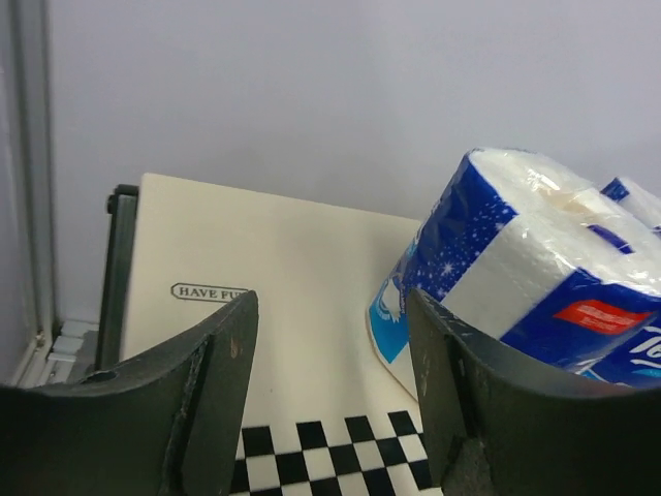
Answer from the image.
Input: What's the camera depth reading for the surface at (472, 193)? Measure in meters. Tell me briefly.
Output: 0.170 m, roughly.
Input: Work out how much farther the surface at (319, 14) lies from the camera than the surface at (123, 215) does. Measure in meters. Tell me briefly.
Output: Around 0.154 m deeper.
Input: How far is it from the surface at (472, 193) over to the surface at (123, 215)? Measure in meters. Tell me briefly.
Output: ~0.189 m
